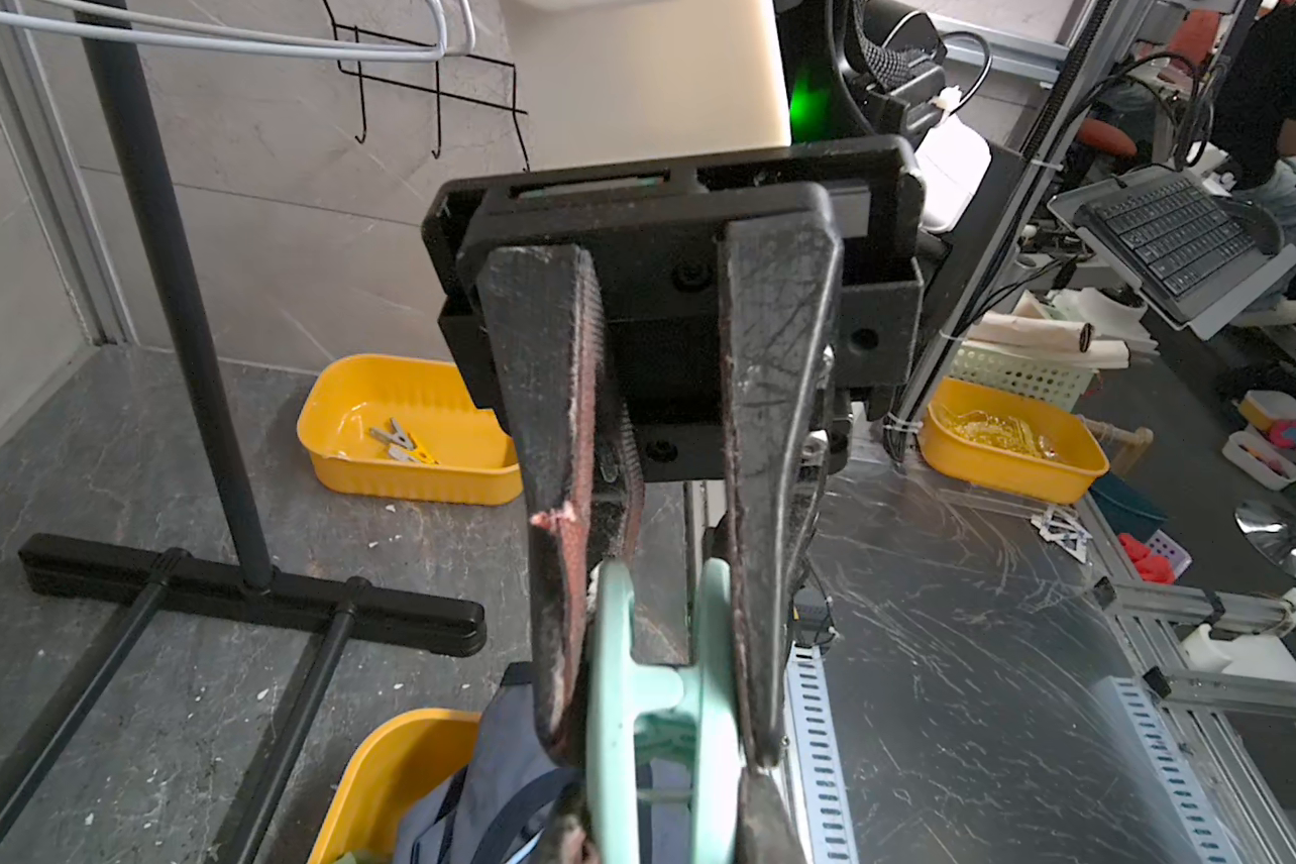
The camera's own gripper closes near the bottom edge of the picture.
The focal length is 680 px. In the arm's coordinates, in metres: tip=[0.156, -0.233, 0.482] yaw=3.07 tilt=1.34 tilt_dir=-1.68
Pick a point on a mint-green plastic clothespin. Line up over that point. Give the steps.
Mint-green plastic clothespin: pixel (657, 710)
Going straight down, the gripper lands at: (666, 825)
Error right in the picture ≈ -0.004 m
Error up in the picture ≈ 0.009 m
Picture right, in the arm's axes = (cos(yaw), sin(yaw)) = (cos(3.07), sin(3.07)) = (-0.997, 0.072)
Picture up, in the arm's axes = (-sin(yaw), cos(yaw)) = (-0.072, -0.997)
Move = error right × picture right + error up × picture up = -0.004 × (-0.997, 0.072) + 0.009 × (-0.072, -0.997) = (0.003, -0.009) m
Goal = tip + move = (0.156, -0.233) + (0.003, -0.009) = (0.159, -0.242) m
Distance to move = √(0.003² + (-0.009)²) = 0.009 m
Lined up already (within 0.02 m)? 0.009 < 0.02, so yes
